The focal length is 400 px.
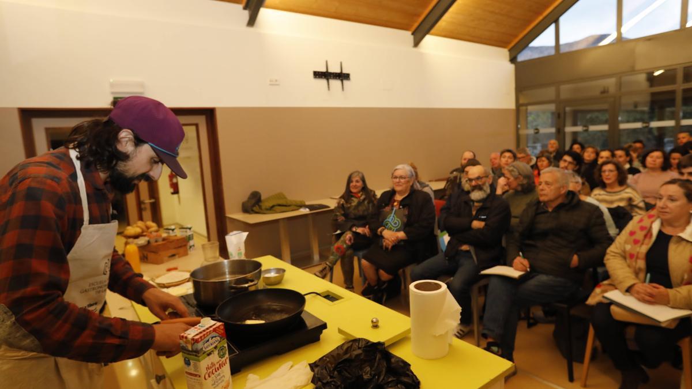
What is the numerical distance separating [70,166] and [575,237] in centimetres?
264

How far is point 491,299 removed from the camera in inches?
97.7

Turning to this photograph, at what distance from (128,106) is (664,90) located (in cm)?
753

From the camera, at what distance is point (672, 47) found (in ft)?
19.5

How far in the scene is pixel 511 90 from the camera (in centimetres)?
775

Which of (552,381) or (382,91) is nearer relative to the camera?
(552,381)

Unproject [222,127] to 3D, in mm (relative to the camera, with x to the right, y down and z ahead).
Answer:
(-1412, -770, 4527)

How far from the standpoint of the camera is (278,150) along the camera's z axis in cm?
497

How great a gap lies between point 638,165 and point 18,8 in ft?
23.9

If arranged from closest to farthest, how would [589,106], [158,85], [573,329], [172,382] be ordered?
[172,382] → [573,329] → [158,85] → [589,106]

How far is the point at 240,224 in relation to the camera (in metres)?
4.62

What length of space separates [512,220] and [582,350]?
100 centimetres

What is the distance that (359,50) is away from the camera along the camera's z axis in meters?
5.55

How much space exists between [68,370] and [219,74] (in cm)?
385

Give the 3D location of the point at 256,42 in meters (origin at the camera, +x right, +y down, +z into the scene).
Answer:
(-1.05, -1.80, 4.68)

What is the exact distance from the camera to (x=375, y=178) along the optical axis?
5.89 metres

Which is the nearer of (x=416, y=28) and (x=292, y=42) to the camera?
(x=292, y=42)

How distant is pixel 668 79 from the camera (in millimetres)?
6047

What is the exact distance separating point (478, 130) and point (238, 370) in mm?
6904

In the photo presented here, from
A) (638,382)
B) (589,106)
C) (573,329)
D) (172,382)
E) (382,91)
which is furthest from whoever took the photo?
(589,106)

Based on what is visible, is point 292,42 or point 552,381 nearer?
point 552,381

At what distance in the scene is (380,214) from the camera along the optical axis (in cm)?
349

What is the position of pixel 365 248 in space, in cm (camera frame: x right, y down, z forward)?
(18, 50, 365)
